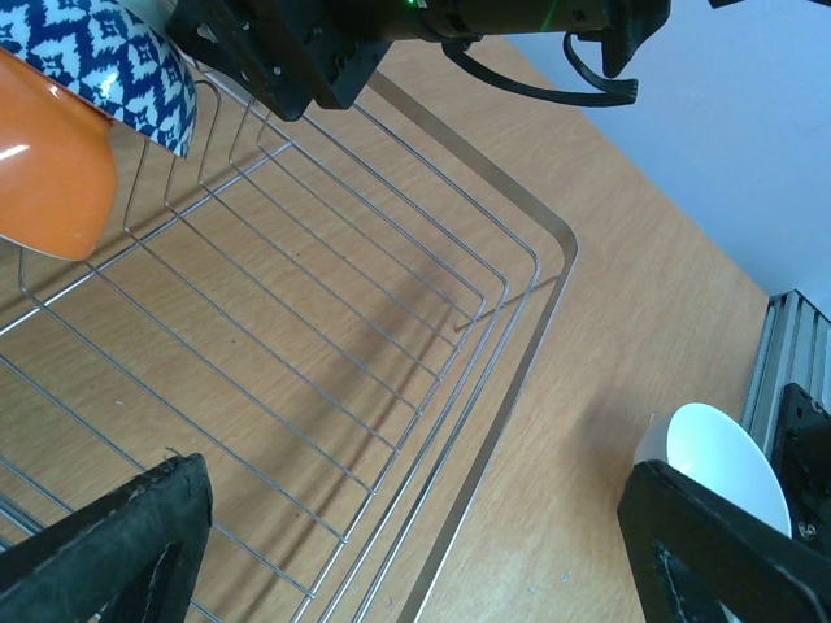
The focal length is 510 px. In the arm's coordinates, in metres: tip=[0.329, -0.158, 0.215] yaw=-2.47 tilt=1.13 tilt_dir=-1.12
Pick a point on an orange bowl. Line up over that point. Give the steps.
Orange bowl: at (59, 175)
Going straight down, the gripper lands at: (237, 595)
Error right in the image ≈ -0.116 m
Error up in the image ≈ 0.129 m
Image right, in the arm's axes = (cos(yaw), sin(yaw)) = (cos(-2.47), sin(-2.47)) = (-0.783, -0.622)
Image up, in the arm's axes = (-sin(yaw), cos(yaw)) = (0.622, -0.783)
Move = error right × image right + error up × image up = -0.116 × (-0.783, -0.622) + 0.129 × (0.622, -0.783) = (0.171, -0.029) m
Target = tip + move = (0.329, -0.158) + (0.171, -0.029) = (0.500, -0.187) m
Length of the move = √(0.171² + (-0.029)²) = 0.173 m
Lined up before the move (within 0.02 m)? 0.173 ≥ 0.02, so no
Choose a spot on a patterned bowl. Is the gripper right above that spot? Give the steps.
Patterned bowl: at (91, 46)
Going straight down, the gripper lands at: (237, 595)
Error right in the image ≈ -0.118 m
Error up in the image ≈ 0.170 m
Image right, in the arm's axes = (cos(yaw), sin(yaw)) = (cos(-2.47), sin(-2.47)) = (-0.783, -0.622)
Image up, in the arm's axes = (-sin(yaw), cos(yaw)) = (0.622, -0.783)
Move = error right × image right + error up × image up = -0.118 × (-0.783, -0.622) + 0.170 × (0.622, -0.783) = (0.198, -0.060) m
Target = tip + move = (0.329, -0.158) + (0.198, -0.060) = (0.527, -0.218) m
Length of the move = √(0.198² + (-0.060)²) = 0.207 m
Lined up (within 0.02 m)? 0.207 ≥ 0.02, so no
